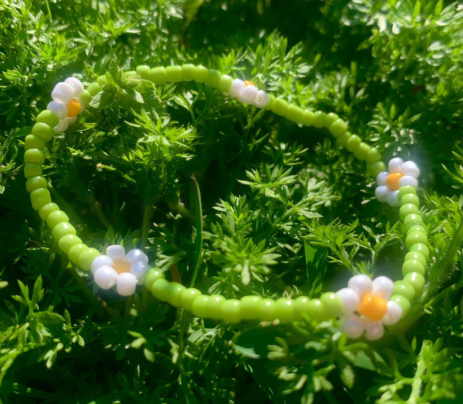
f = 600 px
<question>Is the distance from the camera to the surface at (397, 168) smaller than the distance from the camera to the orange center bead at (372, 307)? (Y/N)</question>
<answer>N.</answer>
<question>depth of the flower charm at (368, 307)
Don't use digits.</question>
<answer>Three inches.</answer>
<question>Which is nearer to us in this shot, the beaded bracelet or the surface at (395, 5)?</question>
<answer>The beaded bracelet.</answer>
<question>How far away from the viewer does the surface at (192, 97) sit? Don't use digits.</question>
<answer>Four inches.</answer>
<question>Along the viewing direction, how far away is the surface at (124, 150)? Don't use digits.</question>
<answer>Four inches.</answer>
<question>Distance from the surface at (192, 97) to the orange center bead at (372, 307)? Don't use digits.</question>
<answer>Two inches.</answer>
